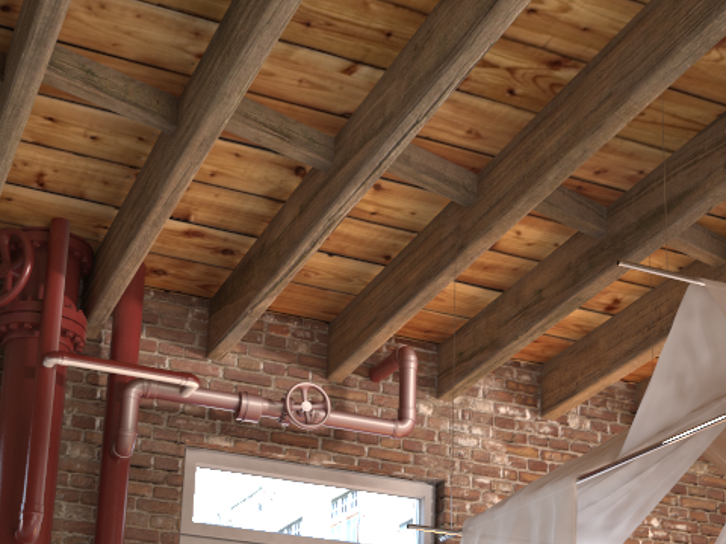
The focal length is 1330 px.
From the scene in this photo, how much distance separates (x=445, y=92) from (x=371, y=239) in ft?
4.82

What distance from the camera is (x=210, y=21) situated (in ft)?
14.5

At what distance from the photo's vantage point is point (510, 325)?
234 inches

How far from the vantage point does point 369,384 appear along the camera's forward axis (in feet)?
20.9

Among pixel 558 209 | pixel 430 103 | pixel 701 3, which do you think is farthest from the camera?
pixel 558 209

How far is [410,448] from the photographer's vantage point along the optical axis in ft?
20.8

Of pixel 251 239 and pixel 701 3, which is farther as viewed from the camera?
pixel 251 239

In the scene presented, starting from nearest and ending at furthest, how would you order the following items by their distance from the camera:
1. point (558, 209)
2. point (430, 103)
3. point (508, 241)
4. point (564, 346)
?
point (430, 103), point (558, 209), point (508, 241), point (564, 346)

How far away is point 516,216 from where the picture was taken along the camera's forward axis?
4934 millimetres

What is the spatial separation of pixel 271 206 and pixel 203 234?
0.38 meters

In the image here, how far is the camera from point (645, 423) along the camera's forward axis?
13.9 ft

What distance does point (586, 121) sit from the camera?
14.8 feet

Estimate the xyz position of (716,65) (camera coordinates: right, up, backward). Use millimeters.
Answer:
(1168, 672, -4591)

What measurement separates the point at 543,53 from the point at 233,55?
1046mm

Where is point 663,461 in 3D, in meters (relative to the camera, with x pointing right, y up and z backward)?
(1.09, -0.68, -4.78)

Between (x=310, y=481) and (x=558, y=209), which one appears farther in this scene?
(x=310, y=481)

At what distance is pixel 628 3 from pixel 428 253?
4.86 ft

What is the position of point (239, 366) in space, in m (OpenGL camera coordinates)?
(-0.56, -0.43, -6.12)

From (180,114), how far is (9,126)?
23.1 inches

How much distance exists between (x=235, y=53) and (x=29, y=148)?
1254 mm

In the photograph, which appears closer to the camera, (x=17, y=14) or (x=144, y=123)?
(x=17, y=14)

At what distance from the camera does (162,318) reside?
238 inches

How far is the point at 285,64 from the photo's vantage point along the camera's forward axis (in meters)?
4.61
